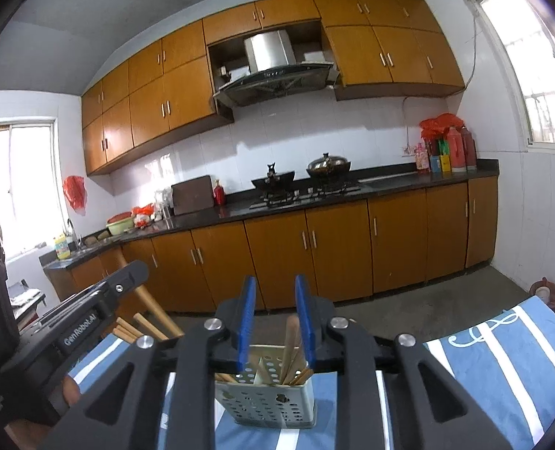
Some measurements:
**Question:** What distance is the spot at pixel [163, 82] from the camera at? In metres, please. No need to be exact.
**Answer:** 1.4

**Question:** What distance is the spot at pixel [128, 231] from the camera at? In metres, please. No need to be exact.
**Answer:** 1.7

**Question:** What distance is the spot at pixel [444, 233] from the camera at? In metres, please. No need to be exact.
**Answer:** 1.2

